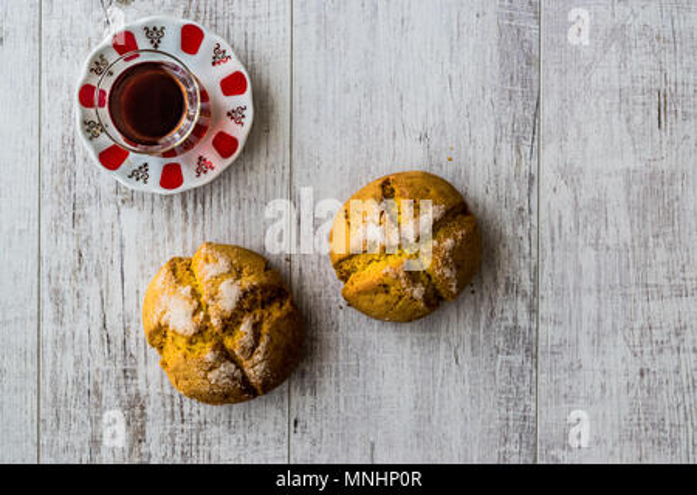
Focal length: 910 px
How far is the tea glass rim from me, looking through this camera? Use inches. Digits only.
21.4
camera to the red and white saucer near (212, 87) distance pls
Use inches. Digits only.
22.0
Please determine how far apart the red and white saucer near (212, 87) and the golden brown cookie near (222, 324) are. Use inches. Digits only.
5.7
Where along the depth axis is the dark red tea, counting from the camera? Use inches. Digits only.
21.5
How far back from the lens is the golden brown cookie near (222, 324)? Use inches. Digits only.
21.0
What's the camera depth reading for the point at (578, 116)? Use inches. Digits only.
22.9
